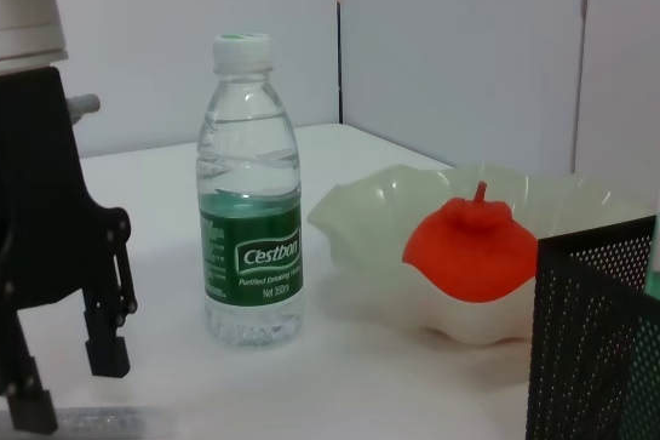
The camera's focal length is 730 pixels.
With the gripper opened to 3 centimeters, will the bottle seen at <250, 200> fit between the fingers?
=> nope
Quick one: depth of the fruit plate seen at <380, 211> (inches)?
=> 21.3 inches
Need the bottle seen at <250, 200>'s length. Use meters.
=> 0.177 meters
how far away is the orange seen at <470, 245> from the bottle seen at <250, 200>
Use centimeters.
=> 13.3 centimeters
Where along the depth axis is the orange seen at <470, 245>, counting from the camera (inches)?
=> 16.9 inches
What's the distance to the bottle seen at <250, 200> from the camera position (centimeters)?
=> 40.0 centimeters
